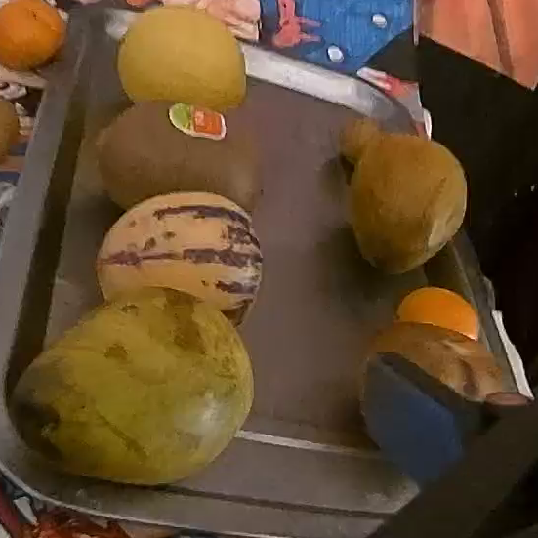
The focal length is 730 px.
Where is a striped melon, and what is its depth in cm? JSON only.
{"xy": [181, 256], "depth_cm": 21.5}
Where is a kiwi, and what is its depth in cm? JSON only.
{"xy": [176, 158], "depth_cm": 25.5}
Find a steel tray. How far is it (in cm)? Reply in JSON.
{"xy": [3, 251], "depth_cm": 23.3}
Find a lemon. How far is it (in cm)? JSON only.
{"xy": [181, 58], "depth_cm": 32.1}
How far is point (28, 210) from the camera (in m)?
0.250
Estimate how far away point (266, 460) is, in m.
0.215
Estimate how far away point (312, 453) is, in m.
0.223
